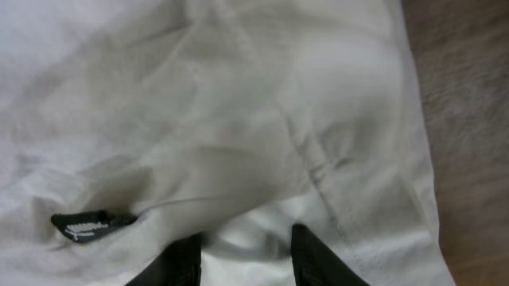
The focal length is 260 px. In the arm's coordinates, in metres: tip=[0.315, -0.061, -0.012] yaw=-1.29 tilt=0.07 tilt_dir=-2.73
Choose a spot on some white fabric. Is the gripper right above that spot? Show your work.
White fabric: pixel (199, 111)
Going straight down, the gripper lands at: (251, 236)
Offset right in the image ≈ -0.015 m
Offset up in the image ≈ 0.048 m
Image right, in the arm's axes = (cos(yaw), sin(yaw)) = (cos(-1.29), sin(-1.29)) = (0.277, -0.961)
Image up, in the arm's axes = (-sin(yaw), cos(yaw)) = (0.961, 0.277)
Move = offset right × image right + offset up × image up = -0.015 × (0.277, -0.961) + 0.048 × (0.961, 0.277) = (0.042, 0.028) m
Goal = tip + move = (0.315, -0.061) + (0.042, 0.028) = (0.357, -0.033) m
Length of the move = √(0.042² + 0.028²) = 0.050 m
Lined up (within 0.02 m)? 0.050 ≥ 0.02, so no
